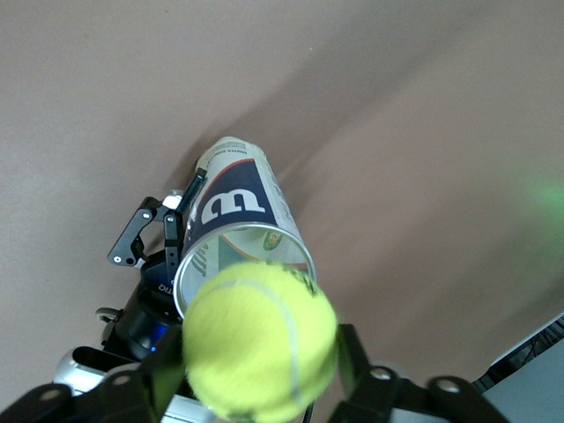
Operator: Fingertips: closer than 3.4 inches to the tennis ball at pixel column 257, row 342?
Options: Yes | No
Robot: Yes
